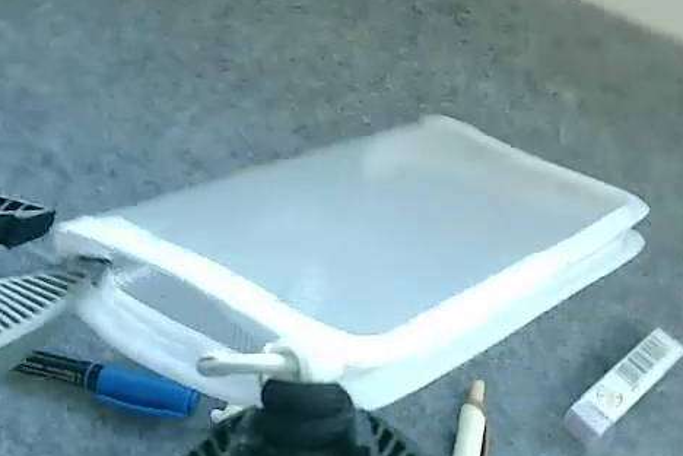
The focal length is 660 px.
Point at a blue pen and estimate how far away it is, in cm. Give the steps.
Pixel: (133, 388)
Edge pixels: (103, 401), (112, 365)
Apparent size = sqrt((112 - 103)^2 + (401 - 365)^2) = 37 px
Real size ≈ 1.4 cm
Depth = focal length * real size / apparent size = 660 * 1.4 / 37 = 25.0 cm
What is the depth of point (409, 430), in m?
0.27
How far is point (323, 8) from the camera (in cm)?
40.9
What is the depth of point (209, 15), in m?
0.40
